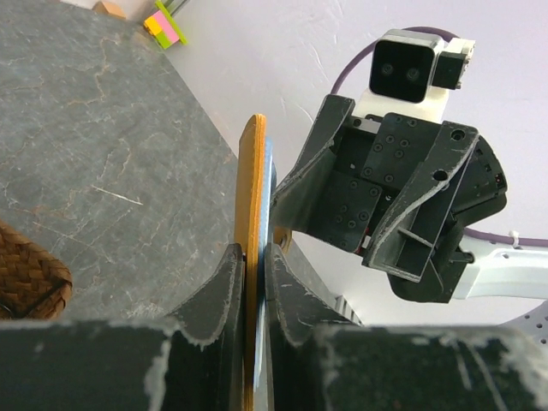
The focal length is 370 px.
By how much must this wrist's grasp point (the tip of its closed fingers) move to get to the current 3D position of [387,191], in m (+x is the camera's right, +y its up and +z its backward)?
(0.085, 0.029, -0.106)

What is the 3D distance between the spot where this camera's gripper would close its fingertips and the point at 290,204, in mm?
70

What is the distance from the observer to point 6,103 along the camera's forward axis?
362 millimetres

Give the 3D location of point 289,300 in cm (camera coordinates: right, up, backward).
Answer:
(0.4, -2.3, -8.9)

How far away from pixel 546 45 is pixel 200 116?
24.19 inches

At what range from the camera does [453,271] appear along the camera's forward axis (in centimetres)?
34.7

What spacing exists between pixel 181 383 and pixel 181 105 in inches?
27.39

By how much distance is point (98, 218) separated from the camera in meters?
0.383

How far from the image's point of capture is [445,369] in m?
0.032

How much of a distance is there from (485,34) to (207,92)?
530 millimetres

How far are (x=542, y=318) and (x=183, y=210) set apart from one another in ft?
1.519

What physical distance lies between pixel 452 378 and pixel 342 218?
229mm

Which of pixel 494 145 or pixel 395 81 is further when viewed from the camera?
pixel 494 145

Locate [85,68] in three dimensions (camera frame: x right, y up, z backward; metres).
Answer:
(-0.263, 0.192, -0.503)

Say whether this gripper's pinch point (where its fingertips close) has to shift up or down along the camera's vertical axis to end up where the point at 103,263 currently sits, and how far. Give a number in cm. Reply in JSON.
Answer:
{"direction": "down", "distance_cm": 3.8}

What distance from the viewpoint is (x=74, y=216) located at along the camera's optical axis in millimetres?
360

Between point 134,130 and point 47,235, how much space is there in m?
0.236

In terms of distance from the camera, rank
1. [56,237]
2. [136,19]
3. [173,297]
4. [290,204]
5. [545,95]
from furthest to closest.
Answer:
[136,19]
[545,95]
[173,297]
[56,237]
[290,204]

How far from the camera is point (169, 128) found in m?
0.604

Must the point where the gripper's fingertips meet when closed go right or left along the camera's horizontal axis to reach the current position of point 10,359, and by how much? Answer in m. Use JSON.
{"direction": "left", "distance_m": 0.016}

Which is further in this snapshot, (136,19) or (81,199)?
(136,19)

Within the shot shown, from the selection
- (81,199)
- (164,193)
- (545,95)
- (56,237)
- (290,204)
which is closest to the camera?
(290,204)

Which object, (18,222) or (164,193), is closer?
(18,222)

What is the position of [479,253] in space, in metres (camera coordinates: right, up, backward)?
(0.193, -0.046, -0.355)

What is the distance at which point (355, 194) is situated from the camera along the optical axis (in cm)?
25.9

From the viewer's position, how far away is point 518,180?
2.268ft

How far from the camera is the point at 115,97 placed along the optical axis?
52.5 centimetres
